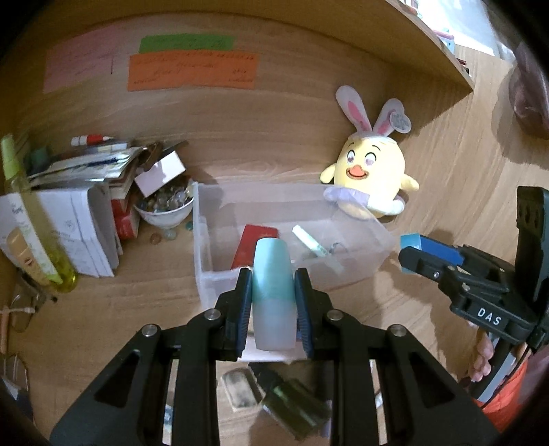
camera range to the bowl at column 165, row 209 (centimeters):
26.8
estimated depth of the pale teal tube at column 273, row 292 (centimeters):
10.6
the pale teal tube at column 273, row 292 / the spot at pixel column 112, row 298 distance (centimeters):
23.0
